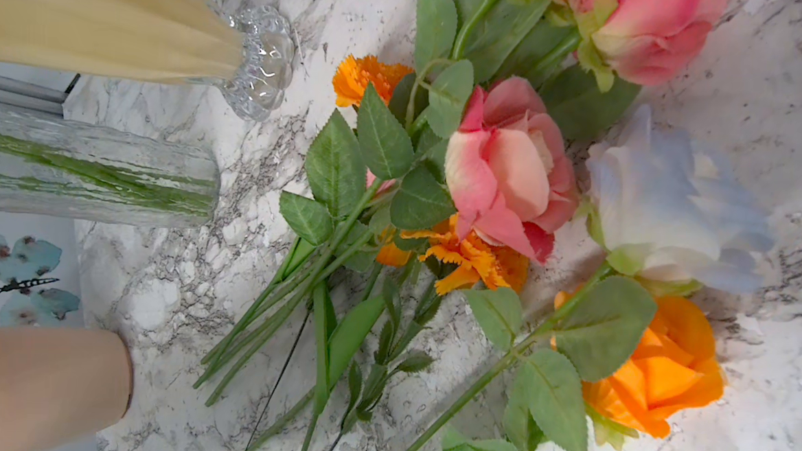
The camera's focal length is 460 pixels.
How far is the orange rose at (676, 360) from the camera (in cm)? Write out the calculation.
Actual span ≈ 5.3 cm
Edges: (622, 424), (708, 324)
Span in the image = √((708 − 622)² + (424 − 324)²) = 132 px
Distance = focal length × actual span / span in the image = 460 × 5.3 / 132 = 18.5 cm
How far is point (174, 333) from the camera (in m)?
0.490
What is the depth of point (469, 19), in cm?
21.4
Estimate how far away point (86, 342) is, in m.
0.519
